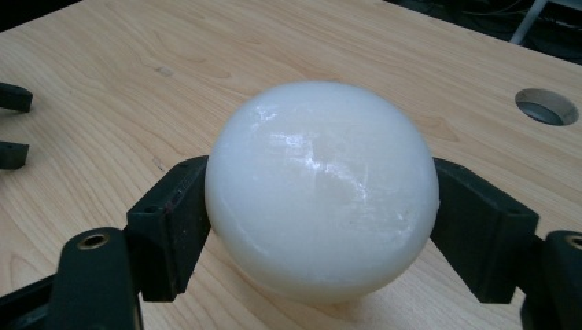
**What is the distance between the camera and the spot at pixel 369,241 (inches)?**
Depth: 2.8 inches.

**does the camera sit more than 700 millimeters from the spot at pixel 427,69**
no

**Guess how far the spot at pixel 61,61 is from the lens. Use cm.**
Roughly 33.4 centimeters from the viewpoint.

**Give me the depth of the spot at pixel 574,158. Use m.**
Depth: 0.232 meters.

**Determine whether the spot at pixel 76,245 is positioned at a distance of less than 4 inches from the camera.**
yes

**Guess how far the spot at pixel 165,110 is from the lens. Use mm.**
It's roughly 279 millimeters from the lens.

